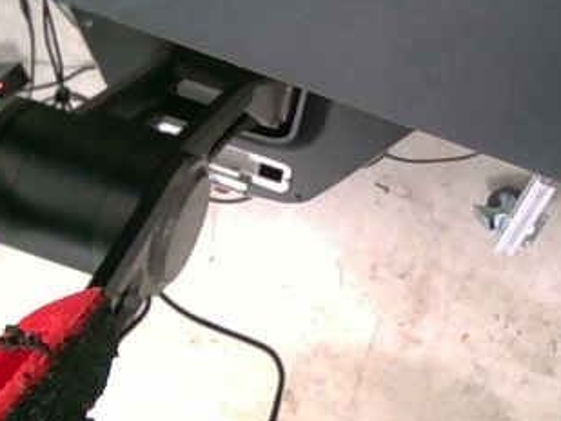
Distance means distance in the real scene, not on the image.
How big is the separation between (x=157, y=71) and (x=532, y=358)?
3.815ft

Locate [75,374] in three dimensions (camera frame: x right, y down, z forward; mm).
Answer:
(-24, 19, 90)

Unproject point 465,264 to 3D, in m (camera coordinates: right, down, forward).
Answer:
(0.391, 0.114, 1.457)

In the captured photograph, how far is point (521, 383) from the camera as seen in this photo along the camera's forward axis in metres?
1.645

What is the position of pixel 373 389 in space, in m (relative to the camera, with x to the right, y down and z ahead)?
(0.241, 0.454, 1.826)

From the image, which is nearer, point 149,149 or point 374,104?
point 374,104

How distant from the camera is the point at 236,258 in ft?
5.430

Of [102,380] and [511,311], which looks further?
[511,311]

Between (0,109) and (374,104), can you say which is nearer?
(374,104)

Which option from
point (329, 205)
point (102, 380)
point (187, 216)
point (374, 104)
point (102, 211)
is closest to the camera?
point (102, 380)

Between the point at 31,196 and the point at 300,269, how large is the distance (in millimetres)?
1087

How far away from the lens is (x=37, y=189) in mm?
566

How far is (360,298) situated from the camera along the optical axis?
5.328ft

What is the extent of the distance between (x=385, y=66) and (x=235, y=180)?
2.721 ft

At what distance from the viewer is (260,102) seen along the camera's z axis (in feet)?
2.846

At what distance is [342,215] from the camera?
4.837 feet

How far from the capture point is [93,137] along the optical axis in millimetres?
586

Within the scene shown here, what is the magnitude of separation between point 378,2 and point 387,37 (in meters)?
0.014

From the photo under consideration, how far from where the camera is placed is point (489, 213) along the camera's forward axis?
4.080ft

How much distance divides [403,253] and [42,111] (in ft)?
3.336

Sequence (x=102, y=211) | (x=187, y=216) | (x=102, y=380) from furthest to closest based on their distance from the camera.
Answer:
(x=187, y=216)
(x=102, y=211)
(x=102, y=380)

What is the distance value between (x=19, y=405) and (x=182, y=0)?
21.0cm

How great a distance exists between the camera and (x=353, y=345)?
5.699 feet
